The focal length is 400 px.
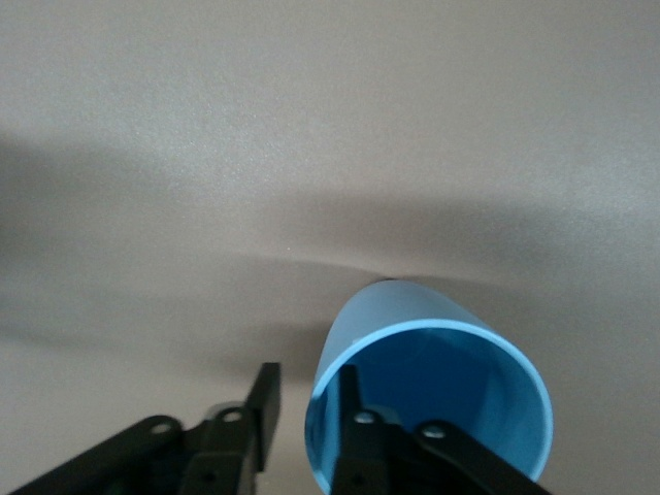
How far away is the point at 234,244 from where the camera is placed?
0.746ft

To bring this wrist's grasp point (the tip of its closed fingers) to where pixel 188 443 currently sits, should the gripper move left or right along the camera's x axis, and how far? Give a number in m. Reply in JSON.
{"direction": "left", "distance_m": 0.031}

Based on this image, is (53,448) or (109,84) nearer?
(109,84)

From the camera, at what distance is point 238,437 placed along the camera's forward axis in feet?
0.37

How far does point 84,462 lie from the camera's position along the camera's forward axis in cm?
9.9

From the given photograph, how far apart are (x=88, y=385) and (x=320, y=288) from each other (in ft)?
0.51

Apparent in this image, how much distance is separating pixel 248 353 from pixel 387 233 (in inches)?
4.27

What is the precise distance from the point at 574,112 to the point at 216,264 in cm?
21.3

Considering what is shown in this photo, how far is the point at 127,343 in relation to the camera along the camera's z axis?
0.24 m

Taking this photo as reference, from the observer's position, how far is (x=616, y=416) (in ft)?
0.79

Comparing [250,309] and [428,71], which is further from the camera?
[250,309]

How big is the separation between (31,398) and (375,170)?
9.93 inches

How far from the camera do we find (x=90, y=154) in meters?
0.22

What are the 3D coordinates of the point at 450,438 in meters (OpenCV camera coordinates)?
(0.032, 0.051, 0.108)

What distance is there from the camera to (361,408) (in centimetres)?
12.6

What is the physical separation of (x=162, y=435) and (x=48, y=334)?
17.9 centimetres

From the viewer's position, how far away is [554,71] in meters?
0.21

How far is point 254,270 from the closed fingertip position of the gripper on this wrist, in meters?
0.09

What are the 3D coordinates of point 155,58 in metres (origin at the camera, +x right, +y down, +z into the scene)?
(-0.095, -0.103, 0.211)

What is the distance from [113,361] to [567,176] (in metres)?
0.28

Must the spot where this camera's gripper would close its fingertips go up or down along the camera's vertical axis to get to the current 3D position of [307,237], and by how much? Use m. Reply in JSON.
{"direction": "up", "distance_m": 0.070}

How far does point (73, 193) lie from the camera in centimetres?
22.4

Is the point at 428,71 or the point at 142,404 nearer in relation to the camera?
the point at 428,71

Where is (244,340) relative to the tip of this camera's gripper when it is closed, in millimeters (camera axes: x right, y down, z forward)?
(-42, -9, 73)

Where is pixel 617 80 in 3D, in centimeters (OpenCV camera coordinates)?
(15.0, -9.0, 20.9)
